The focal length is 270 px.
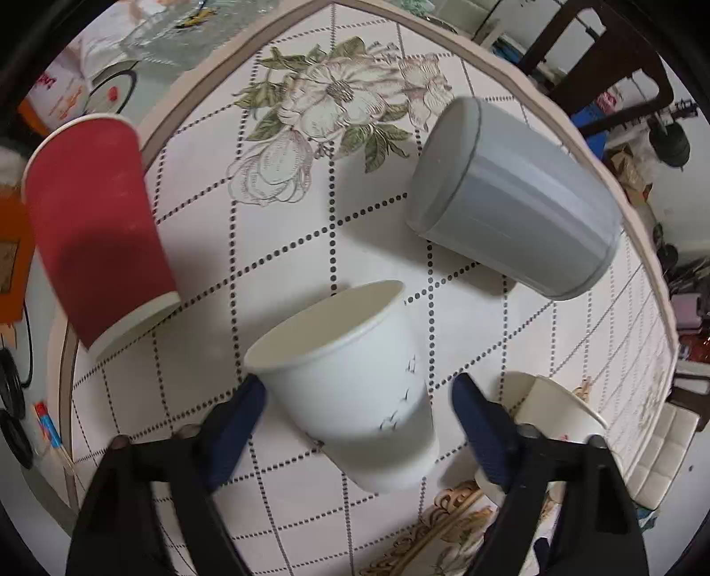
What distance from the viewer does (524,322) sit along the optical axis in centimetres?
19.0

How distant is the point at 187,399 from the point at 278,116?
20.3cm

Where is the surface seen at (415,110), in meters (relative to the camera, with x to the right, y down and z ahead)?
(0.046, -0.147, 0.171)

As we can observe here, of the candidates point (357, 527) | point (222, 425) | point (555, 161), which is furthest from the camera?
point (357, 527)

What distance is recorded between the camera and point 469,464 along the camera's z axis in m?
0.185

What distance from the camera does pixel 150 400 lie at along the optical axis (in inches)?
5.57

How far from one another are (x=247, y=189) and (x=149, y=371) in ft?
0.457

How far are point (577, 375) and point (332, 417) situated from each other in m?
0.268

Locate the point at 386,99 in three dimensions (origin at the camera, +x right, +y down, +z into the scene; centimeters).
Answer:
(2.3, -15.3, 16.7)

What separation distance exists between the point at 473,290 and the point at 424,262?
0.142ft

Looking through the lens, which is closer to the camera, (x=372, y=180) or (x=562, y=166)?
(x=562, y=166)

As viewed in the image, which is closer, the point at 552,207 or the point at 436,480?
the point at 552,207

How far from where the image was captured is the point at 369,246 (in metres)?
0.167

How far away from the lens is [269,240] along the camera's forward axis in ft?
0.511

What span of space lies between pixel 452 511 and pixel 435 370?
14.9 cm

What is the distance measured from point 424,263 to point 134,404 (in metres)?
0.232

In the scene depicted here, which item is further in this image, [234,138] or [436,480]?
[436,480]

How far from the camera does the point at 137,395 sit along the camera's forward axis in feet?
0.457

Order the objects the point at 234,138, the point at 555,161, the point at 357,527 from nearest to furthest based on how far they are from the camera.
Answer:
the point at 555,161
the point at 234,138
the point at 357,527

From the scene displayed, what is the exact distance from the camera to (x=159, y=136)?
13.5 centimetres

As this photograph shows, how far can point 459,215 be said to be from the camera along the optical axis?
0.381 ft

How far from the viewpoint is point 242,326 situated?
0.505 feet

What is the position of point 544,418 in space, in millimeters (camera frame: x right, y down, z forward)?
(131, 82, 144)
